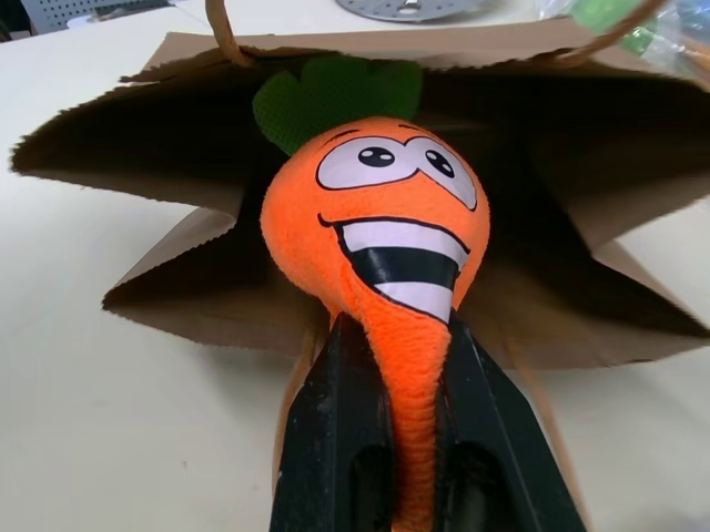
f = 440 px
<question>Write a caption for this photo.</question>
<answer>A black gripper holds a grinning plush toy over an open paper bag.</answer>
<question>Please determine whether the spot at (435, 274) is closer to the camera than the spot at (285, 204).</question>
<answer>yes</answer>
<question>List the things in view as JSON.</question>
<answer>["orange plush toy with a cartoon face and green top", "brown paper bag with handles", "black gripper jaws", "white table", "gray round metal object", "clear plastic packaging"]</answer>
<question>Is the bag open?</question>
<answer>Yes, the bag is open.</answer>
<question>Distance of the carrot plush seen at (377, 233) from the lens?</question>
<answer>79 millimetres.</answer>
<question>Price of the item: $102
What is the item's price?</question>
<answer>The item's price is $102.</answer>
